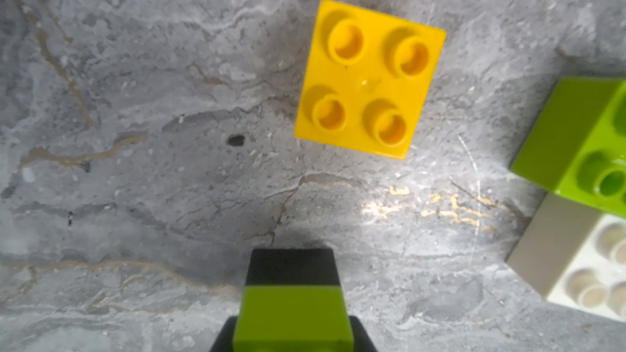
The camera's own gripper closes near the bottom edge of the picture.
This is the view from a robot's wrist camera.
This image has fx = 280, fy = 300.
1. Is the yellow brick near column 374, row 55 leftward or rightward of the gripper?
right
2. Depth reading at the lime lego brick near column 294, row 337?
7.1 cm
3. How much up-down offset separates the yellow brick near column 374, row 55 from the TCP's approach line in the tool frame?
up 8.3 cm
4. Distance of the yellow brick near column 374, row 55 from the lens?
6.1 cm
